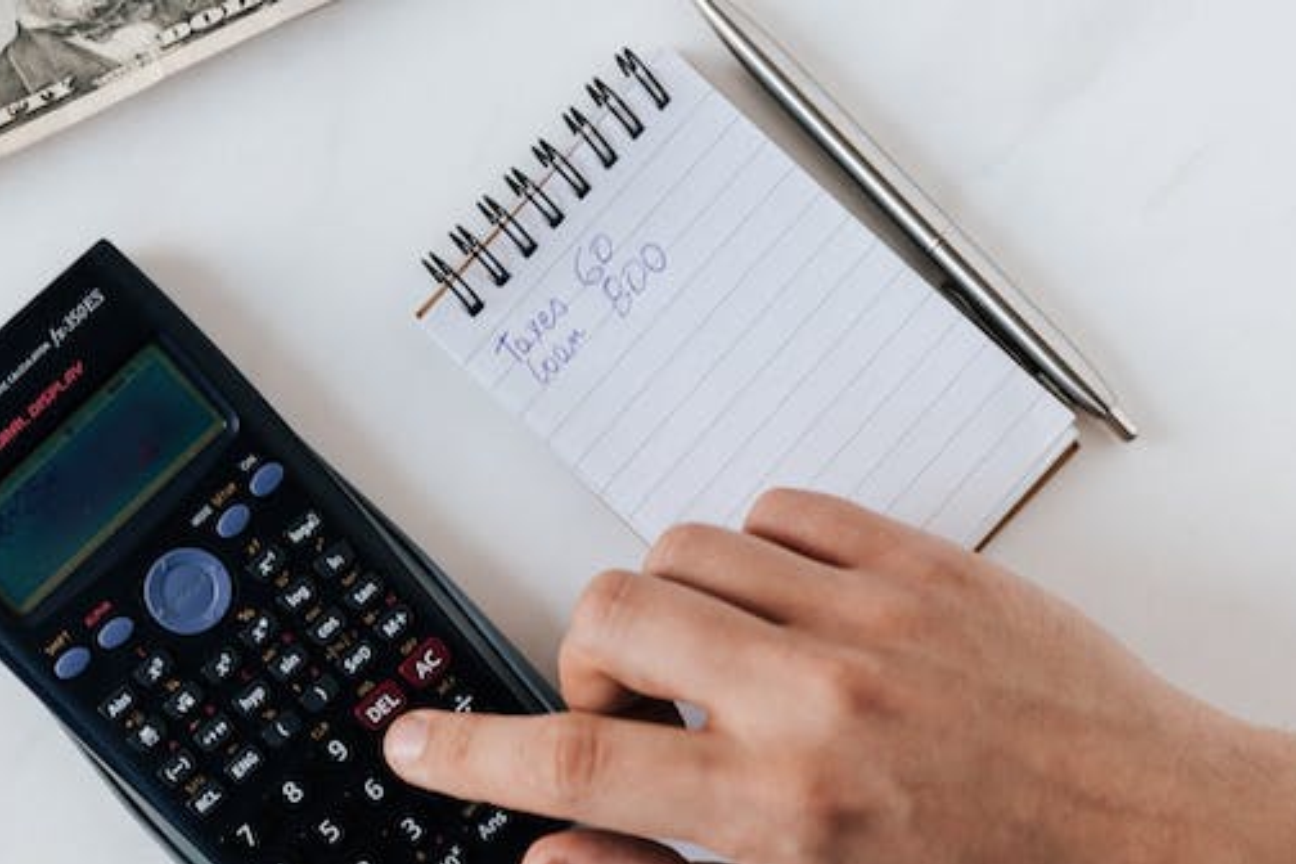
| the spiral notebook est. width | 3.5 inches |
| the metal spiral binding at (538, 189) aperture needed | 0.6 inches |
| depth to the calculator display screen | 23.4 inches |
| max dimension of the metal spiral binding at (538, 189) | 3.0 inches |
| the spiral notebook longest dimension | 5.5 inches |
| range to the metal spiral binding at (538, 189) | 24.0 inches |
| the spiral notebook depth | 23.8 inches |
